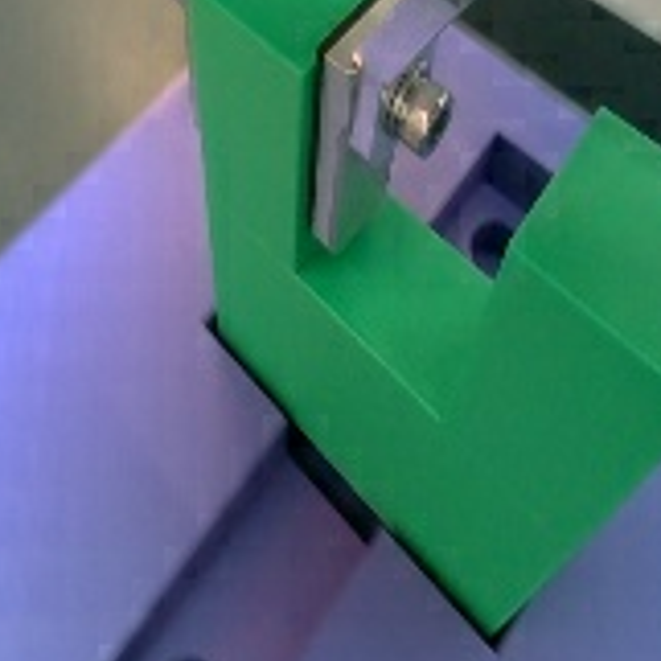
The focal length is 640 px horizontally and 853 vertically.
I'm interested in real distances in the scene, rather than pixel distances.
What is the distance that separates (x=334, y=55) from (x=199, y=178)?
111mm

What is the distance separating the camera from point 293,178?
0.13 m

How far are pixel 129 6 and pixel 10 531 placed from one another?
0.23 metres

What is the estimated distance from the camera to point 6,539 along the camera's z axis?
165 millimetres

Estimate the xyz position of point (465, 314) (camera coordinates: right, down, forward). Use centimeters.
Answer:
(3.0, -0.3, 14.7)

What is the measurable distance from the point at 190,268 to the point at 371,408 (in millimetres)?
75

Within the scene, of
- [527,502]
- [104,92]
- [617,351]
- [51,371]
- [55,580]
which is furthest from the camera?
[104,92]

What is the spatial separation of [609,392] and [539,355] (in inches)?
0.43

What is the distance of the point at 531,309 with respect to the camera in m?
0.10

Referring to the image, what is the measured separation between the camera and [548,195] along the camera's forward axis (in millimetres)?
103

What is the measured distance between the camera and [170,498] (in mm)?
172

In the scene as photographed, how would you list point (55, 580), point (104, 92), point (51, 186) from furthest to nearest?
point (104, 92)
point (51, 186)
point (55, 580)

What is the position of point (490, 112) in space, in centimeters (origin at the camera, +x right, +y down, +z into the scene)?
(5.6, -5.8, 23.0)

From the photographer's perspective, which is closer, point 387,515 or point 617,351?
point 617,351

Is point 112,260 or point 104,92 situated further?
point 104,92

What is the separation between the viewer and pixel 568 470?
0.12 metres

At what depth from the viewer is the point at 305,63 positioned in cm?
11.2

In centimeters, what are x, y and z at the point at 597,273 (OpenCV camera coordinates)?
(3.9, -0.6, 9.8)

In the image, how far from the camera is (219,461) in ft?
0.58

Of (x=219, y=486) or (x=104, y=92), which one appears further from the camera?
(x=104, y=92)

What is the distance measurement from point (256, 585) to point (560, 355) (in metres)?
0.11

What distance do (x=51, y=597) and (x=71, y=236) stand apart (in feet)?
0.28

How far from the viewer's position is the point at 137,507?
171mm
